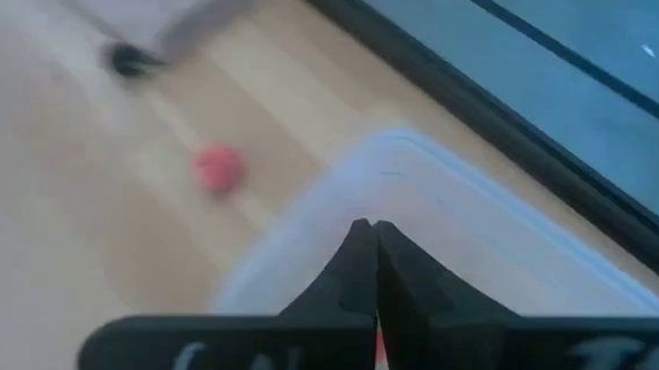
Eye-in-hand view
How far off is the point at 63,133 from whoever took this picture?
I'd say 26 cm.

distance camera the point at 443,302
It's roughly 6 cm from the lens.

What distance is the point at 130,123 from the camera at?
27 cm from the camera.

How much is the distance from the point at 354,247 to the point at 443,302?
Around 3 cm.

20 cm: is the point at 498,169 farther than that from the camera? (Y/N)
Y

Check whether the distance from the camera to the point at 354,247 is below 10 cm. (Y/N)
Y

